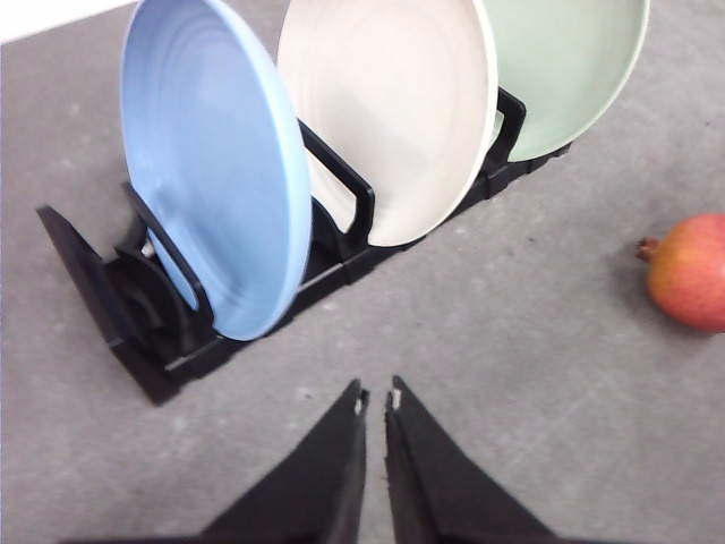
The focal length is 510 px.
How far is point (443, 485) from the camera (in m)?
0.081
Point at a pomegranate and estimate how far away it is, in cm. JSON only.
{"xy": [692, 269], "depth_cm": 33.3}
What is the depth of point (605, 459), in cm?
31.9
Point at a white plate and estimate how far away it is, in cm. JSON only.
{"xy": [391, 113], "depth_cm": 37.2}
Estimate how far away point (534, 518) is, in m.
0.074
